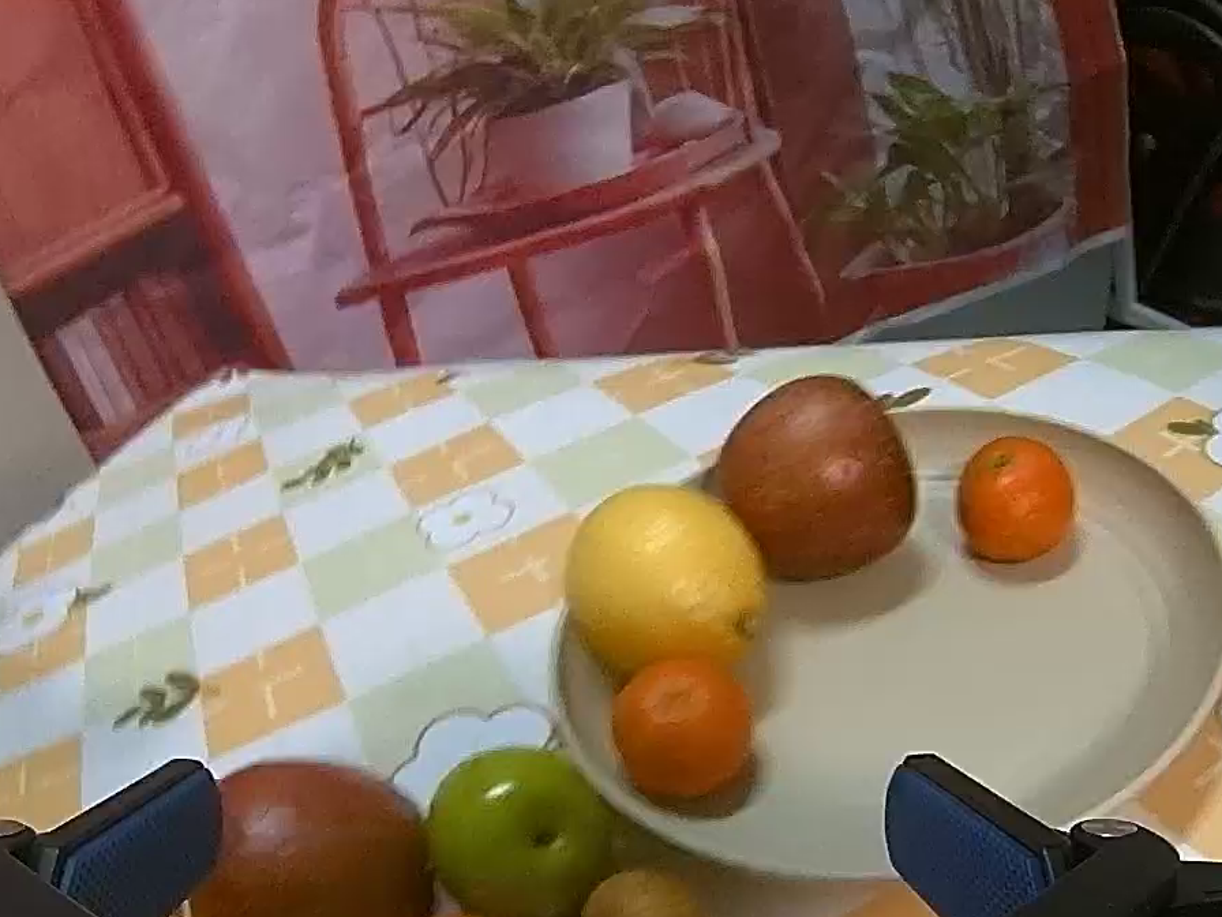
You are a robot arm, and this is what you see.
Q1. narrower than 4 centimetres, the lemon seen at <666, 572>?
a: Yes
b: No
A1. b: No

Q2. What's the depth of the beige plate seen at <1067, 670> in this frame?
a: 205.5 centimetres
b: 102.4 centimetres
c: 51.0 centimetres
d: 25.4 centimetres
A2. d: 25.4 centimetres

Q3. Compute the depth of the lemon seen at <666, 572> in camera coordinates.
a: 16.2 centimetres
b: 27.3 centimetres
A3. b: 27.3 centimetres

